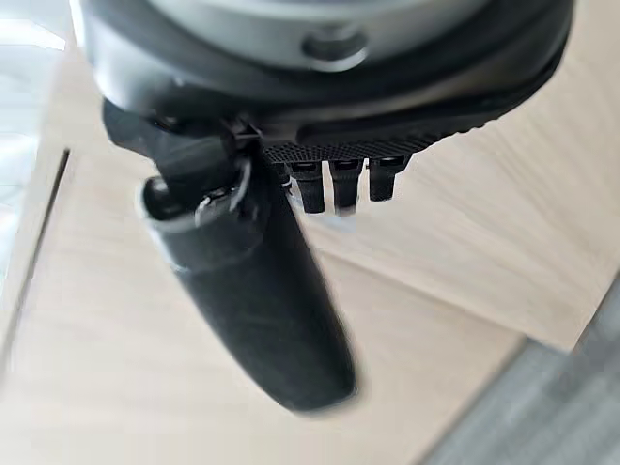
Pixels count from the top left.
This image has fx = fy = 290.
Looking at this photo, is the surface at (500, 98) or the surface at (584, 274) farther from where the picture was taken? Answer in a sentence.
In this photo, of the surface at (500, 98) and the surface at (584, 274), the more distant one is the surface at (584, 274).
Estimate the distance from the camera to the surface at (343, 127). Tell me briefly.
The depth of the surface at (343, 127) is 61 mm.
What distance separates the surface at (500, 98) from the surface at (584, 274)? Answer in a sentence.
From the surface at (500, 98) to the surface at (584, 274) it is 678 mm.
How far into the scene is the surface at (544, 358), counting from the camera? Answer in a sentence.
From where the picture was taken, the surface at (544, 358) is about 591 mm away.
